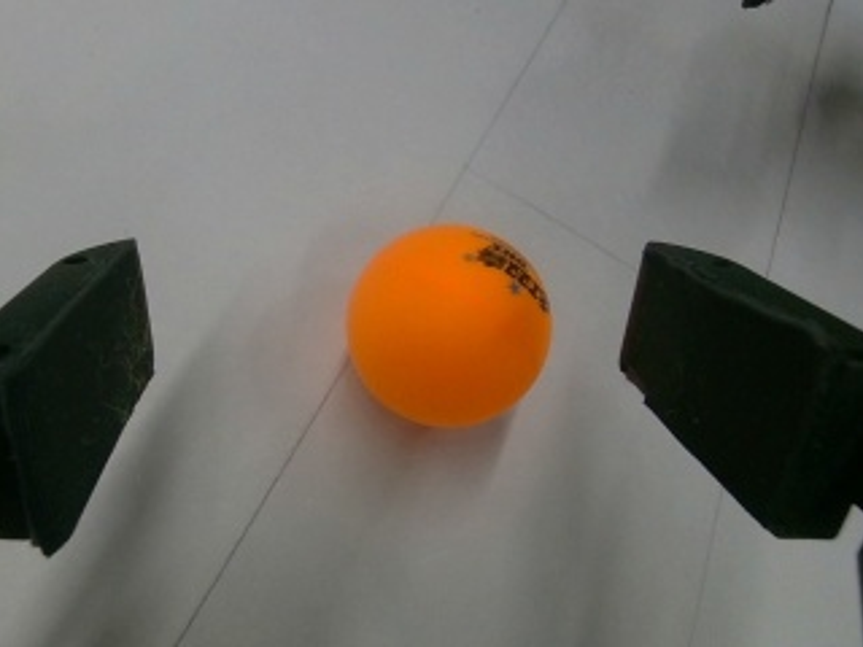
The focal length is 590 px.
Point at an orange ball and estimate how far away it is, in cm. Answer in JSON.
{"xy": [449, 316], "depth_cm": 9.9}
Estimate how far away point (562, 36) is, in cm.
20.0
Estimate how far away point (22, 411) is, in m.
0.065
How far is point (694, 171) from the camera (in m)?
0.185
